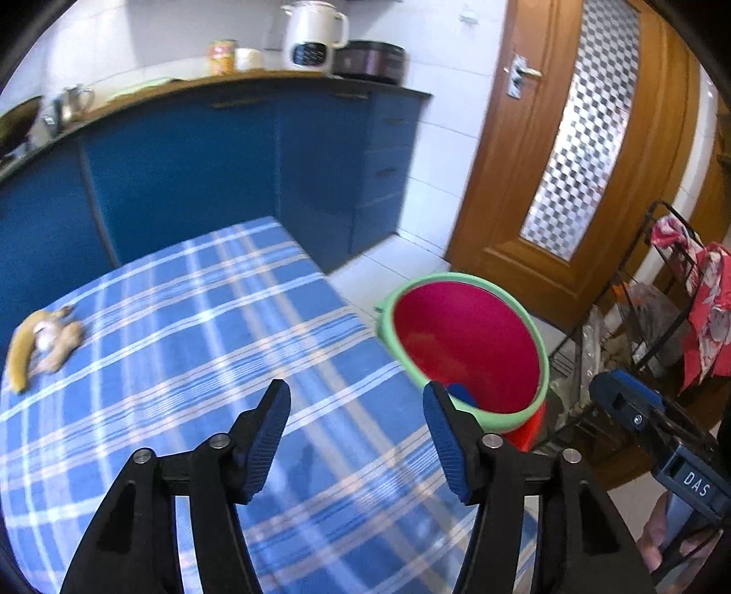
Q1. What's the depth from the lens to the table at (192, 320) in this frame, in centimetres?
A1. 27.0

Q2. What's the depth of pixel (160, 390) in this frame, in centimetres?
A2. 20.8

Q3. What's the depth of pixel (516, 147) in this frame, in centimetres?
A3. 78.7

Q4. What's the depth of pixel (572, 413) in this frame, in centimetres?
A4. 50.1

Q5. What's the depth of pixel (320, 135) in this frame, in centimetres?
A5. 71.0

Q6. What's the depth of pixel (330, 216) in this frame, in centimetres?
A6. 96.9

